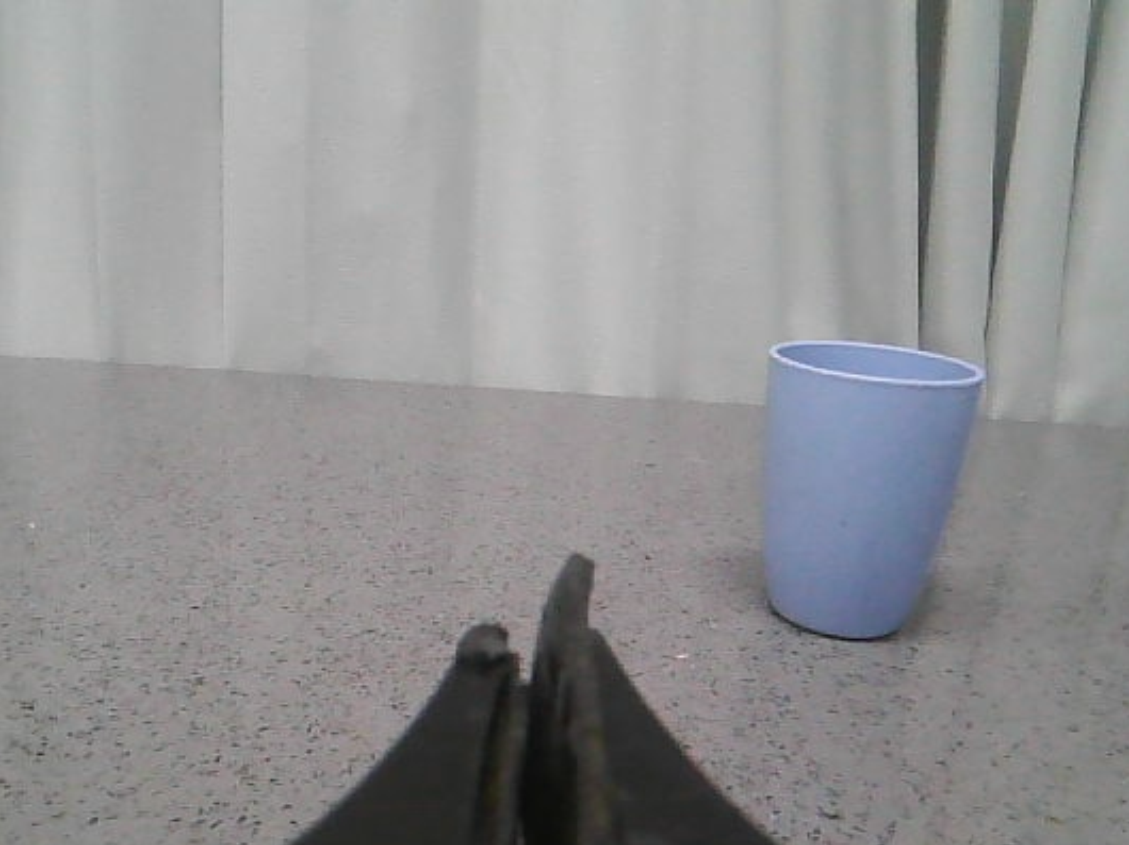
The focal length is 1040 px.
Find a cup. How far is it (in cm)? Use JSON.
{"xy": [868, 420], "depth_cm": 37.0}
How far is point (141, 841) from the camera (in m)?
0.265
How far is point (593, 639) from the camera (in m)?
0.116
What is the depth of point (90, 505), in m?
0.493
